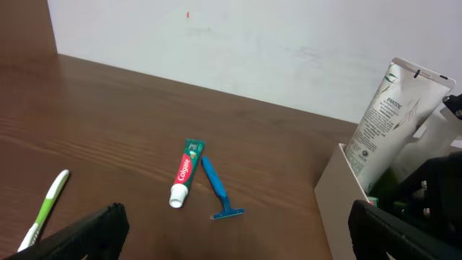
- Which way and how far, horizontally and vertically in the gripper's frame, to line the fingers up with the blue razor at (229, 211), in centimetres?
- Left 0.4 cm; down 14.8 cm
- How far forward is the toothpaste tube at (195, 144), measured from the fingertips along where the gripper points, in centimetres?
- 26.7 cm
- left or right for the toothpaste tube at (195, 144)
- Left
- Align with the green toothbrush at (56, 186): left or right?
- Left
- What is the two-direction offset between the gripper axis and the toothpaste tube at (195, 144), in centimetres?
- Left 6.3 cm; down 11.9 cm
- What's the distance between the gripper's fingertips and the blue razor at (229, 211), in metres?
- 0.209 m
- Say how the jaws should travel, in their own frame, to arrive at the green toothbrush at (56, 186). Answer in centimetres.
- Left 20.8 cm; down 10.7 cm; forward 14.5 cm
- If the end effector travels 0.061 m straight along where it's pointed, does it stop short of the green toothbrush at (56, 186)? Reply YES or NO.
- YES
